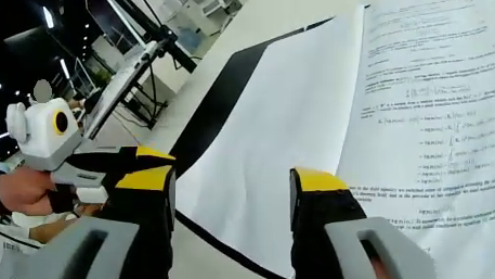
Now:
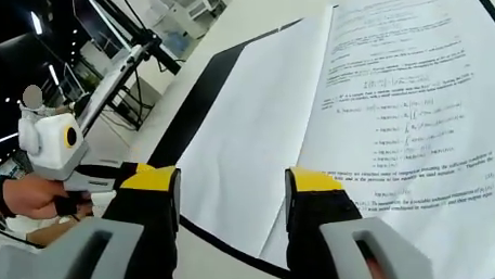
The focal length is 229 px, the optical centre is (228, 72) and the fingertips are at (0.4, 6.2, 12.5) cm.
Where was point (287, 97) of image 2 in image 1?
[320, 103]
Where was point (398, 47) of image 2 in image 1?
[437, 53]
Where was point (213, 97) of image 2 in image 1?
[235, 98]
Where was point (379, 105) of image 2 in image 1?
[423, 116]
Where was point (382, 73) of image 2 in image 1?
[424, 81]
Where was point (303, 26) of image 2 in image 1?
[334, 26]
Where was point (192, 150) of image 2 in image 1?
[212, 157]
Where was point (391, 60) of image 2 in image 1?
[432, 67]
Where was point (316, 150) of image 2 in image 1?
[357, 163]
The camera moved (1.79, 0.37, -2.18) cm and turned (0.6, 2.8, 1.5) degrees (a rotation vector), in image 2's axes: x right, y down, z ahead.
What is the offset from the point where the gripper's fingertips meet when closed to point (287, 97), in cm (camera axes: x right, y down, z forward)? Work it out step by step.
Same point in image 1: (320, 103)
Lens distortion: too large to triangulate
Depth by eye ≈ 22.9 cm
Right of the camera = (x - centre x) · depth / focal length = (287 - 228) · 22.9 / 229 = 5.9 cm
Down from the camera = (y - centre y) · depth / focal length = (97 - 72) · 22.9 / 229 = 2.5 cm
From the fingertips = (right, down, depth) - fingertips = (5.9, 2.5, 22.9) - (0.4, 6.2, 12.5) = (5.5, -3.7, 10.4) cm
Between the fingers? no
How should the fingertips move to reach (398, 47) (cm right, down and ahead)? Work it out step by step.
Same point in image 1: (437, 53)
Lens distortion: too large to triangulate
Depth by eye ≈ 16.1 cm
Right of the camera ≈ 14.9 cm
Down from the camera ≈ -2.2 cm
From the fingertips = (right, down, depth) - fingertips = (14.9, -2.2, 16.1) - (0.4, 6.2, 12.5) = (14.5, -8.4, 3.6) cm
Between the fingers? no
